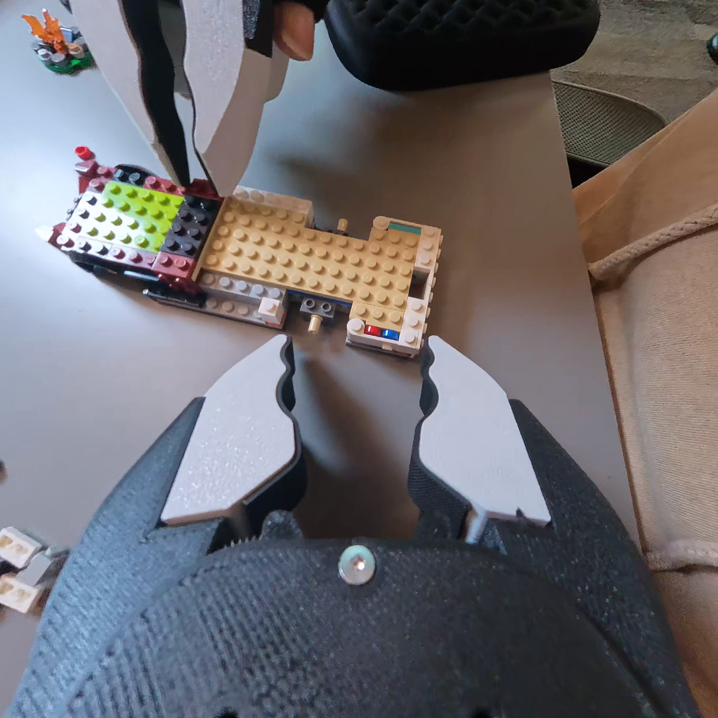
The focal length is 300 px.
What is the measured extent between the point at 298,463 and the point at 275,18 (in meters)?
0.150

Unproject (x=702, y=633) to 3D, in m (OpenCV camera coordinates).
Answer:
(0.126, 0.100, 0.110)

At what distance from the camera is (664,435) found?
4.76 inches

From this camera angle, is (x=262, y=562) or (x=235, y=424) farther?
(x=235, y=424)

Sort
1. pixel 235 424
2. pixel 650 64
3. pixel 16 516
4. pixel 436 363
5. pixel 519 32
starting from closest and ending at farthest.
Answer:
pixel 235 424
pixel 436 363
pixel 16 516
pixel 519 32
pixel 650 64

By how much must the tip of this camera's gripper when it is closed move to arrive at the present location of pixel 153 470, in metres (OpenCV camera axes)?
(-0.046, 0.034, -0.076)

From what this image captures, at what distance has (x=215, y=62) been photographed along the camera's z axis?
0.103 meters

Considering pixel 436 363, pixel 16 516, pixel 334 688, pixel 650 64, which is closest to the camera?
pixel 334 688

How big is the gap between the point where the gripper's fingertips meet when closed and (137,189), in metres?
0.128

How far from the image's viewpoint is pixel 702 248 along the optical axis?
116 millimetres

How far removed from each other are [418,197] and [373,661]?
19.6 centimetres

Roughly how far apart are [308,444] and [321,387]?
2.7 centimetres

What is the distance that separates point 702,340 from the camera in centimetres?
11.0

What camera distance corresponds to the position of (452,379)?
0.100 metres

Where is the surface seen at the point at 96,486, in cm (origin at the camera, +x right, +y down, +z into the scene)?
(-11.5, 5.6, 13.2)

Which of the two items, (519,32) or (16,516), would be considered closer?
(16,516)

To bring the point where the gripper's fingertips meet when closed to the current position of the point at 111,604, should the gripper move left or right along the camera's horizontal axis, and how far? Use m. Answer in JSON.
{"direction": "left", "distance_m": 0.039}

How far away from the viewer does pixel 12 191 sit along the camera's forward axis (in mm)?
169

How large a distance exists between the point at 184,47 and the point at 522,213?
0.603 feet

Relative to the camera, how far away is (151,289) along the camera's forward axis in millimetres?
148

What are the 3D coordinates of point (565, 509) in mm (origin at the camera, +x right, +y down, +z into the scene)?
(43, 31, 62)

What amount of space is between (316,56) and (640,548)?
334mm

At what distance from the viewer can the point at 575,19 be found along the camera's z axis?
19.4 cm

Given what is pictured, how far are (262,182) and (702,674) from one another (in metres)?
0.299

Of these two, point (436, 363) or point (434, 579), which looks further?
point (436, 363)

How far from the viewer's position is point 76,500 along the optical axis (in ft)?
0.427

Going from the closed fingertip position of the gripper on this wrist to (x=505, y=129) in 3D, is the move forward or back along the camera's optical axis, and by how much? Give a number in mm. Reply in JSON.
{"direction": "forward", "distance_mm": 50}
